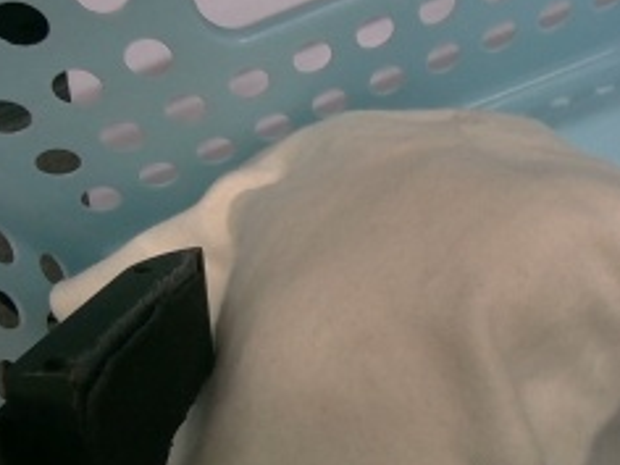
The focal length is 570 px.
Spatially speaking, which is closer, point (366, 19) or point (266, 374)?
point (266, 374)

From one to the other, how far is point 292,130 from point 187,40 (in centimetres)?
3.5

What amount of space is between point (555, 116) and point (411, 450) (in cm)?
11.6

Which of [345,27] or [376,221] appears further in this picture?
[345,27]

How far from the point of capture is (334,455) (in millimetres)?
68

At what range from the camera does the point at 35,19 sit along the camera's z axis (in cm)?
10.8

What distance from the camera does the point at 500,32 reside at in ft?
0.45

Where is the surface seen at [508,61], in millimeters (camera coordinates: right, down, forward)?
(52, -45, 143)

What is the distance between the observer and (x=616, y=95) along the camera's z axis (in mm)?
146

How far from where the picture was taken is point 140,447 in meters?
0.07

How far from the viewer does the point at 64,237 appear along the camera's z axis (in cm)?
14.9

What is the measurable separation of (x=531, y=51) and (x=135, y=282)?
0.378 feet

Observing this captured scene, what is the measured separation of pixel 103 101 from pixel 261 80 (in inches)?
1.28

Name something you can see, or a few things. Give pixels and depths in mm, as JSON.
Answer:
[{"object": "bunched cloth", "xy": [458, 253], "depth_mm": 68}, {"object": "basket wall", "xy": [497, 56], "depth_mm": 141}]

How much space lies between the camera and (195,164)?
14.5 cm

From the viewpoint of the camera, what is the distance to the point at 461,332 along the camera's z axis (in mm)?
64

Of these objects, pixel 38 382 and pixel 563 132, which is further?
pixel 563 132

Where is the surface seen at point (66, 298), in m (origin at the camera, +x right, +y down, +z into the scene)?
(-0.051, 0.014, 0.130)
